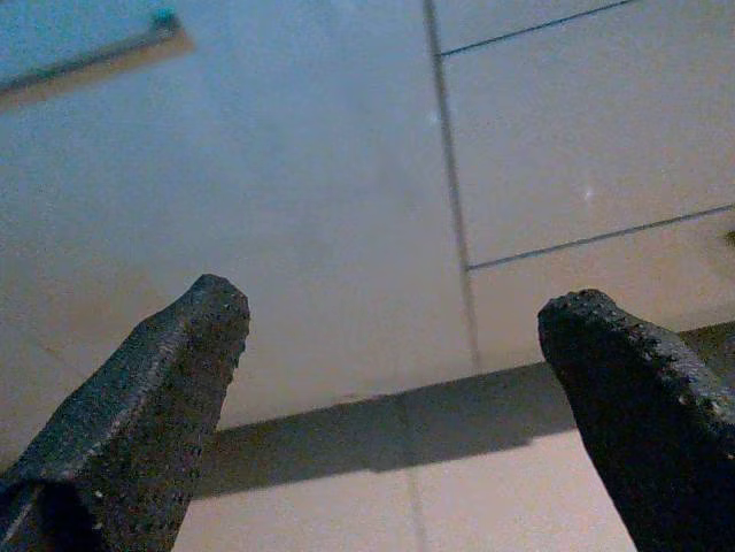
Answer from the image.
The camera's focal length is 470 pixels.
Checking: how far is the surface at (579, 260) from my camera right now?
~57.5 cm
Which object, the surface at (611, 122) or the surface at (701, 466), has more distance to the camera?
the surface at (611, 122)
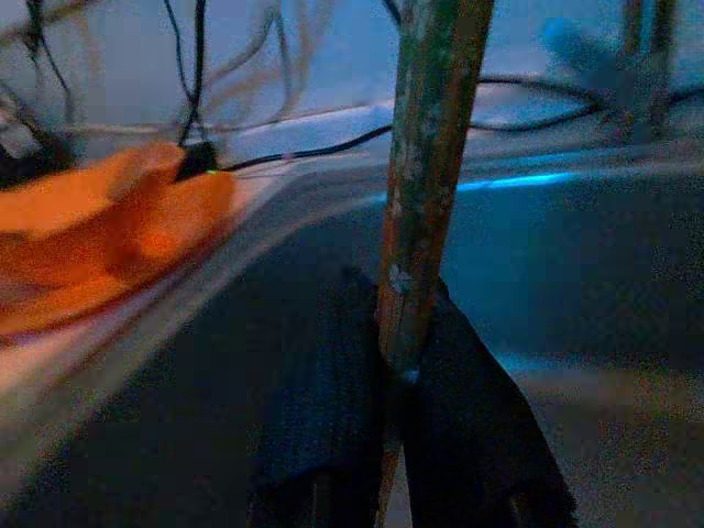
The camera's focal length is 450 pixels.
Checking: how far is the surface at (364, 125) from my camera right now?
~38.7 cm
Which object, the surface at (333, 329) or the surface at (572, 134), has more distance to the camera?
the surface at (572, 134)
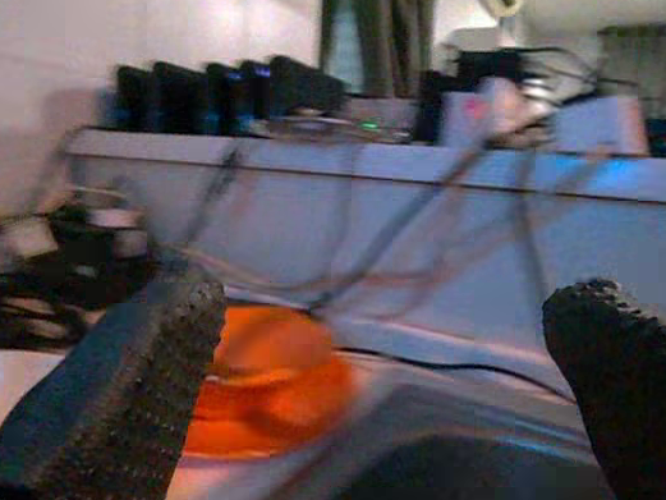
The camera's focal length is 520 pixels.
Checking: how far is the surface at (543, 422) from my camera right now?
~43.8 cm
Which object, the surface at (385, 179) or the surface at (225, 164), has more distance to the camera?
the surface at (225, 164)
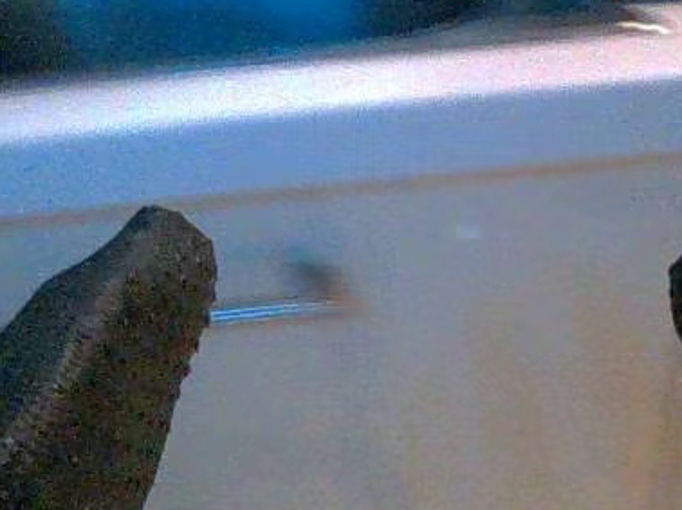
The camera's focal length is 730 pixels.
Checking: how far is the surface at (161, 186) from my camera right now?
~30.8 cm
Which object, the surface at (451, 420) or the surface at (38, 438), has more distance to the camera?
the surface at (451, 420)
